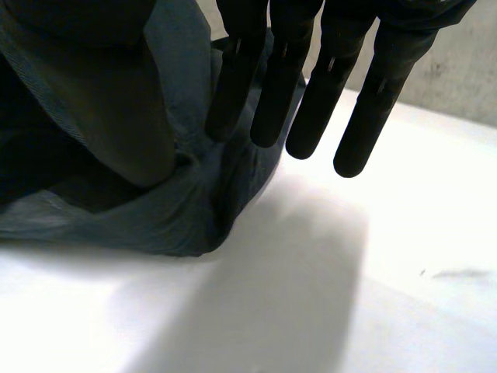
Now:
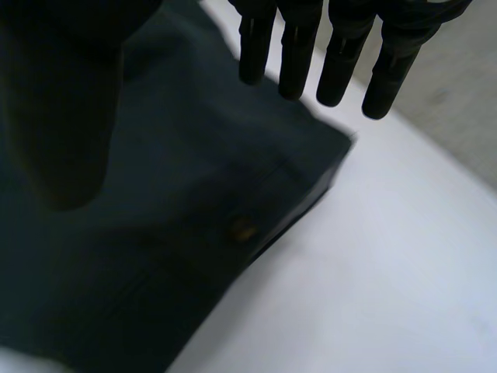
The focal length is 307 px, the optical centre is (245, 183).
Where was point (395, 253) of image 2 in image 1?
out of view
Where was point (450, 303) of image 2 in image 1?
out of view
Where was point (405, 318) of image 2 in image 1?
out of view
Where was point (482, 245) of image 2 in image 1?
out of view
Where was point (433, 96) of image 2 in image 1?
[431, 70]
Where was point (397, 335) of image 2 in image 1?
out of view
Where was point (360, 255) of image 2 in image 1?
out of view
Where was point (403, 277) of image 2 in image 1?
out of view
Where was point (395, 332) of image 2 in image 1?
out of view
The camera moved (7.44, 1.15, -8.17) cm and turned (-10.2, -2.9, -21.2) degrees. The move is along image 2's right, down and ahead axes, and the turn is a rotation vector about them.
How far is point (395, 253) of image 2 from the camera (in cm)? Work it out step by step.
Match in image 1: out of view, so can't triangulate
Estimated depth: about 32.1 cm
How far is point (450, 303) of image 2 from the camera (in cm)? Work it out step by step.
Match in image 1: out of view, so can't triangulate
Estimated depth: about 30.8 cm
